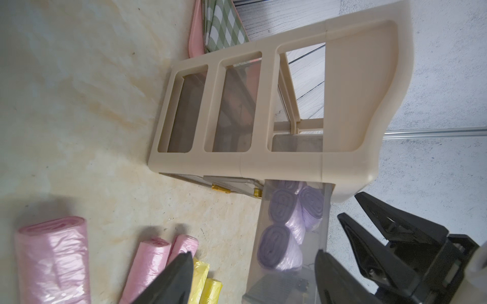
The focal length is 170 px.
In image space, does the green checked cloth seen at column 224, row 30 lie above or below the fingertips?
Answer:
Above.
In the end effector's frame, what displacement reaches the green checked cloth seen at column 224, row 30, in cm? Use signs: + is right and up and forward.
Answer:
-5.2, 15.6, 37.8
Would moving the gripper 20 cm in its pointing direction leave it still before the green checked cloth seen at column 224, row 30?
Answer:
Yes.
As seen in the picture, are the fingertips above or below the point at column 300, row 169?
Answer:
Below.
